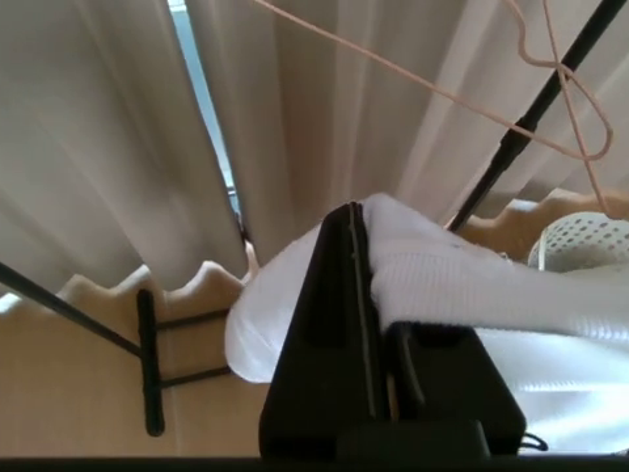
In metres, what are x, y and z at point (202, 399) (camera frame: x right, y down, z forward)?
(-0.308, 0.449, 1.190)

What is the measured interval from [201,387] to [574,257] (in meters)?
1.175

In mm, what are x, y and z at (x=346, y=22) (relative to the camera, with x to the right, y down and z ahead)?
(46, -303, 605)

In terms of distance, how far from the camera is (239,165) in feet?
2.652

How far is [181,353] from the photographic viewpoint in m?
1.239

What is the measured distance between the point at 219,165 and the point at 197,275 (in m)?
0.619

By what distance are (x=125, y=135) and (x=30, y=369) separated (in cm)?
85.2

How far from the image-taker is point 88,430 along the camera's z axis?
1.148 m

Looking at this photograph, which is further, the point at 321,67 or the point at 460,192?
the point at 460,192

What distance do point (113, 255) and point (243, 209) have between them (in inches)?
15.98

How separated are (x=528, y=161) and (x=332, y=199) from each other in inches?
21.87

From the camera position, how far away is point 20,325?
4.175 ft

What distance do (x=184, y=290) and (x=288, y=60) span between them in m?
0.853

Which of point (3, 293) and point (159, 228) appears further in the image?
point (3, 293)

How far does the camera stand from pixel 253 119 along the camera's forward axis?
746mm

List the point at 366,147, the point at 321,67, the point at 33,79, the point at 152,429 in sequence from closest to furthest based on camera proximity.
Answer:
the point at 33,79, the point at 321,67, the point at 366,147, the point at 152,429

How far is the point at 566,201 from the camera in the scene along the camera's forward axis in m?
1.505

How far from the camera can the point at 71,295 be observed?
1.311 m

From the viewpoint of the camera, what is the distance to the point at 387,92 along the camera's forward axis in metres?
0.814

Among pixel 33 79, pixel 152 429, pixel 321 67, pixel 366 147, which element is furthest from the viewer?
pixel 152 429

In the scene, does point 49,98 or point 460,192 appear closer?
point 49,98

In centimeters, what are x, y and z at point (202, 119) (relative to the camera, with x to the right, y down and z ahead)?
(-18.1, -18.8, 70.2)

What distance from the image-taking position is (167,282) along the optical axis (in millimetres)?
1226
